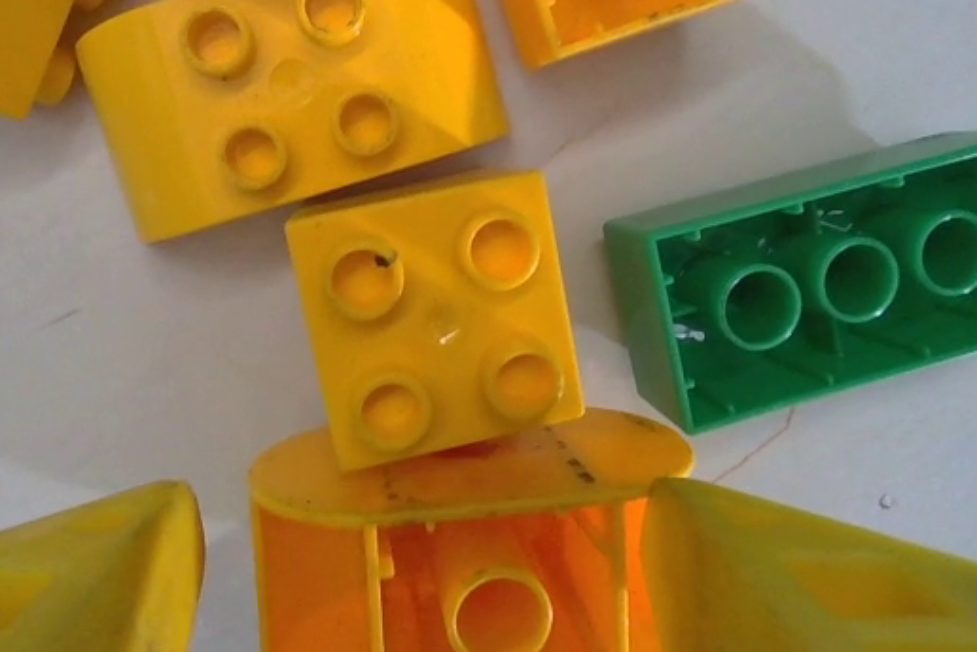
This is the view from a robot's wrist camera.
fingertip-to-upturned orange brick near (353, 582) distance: 0.5 in
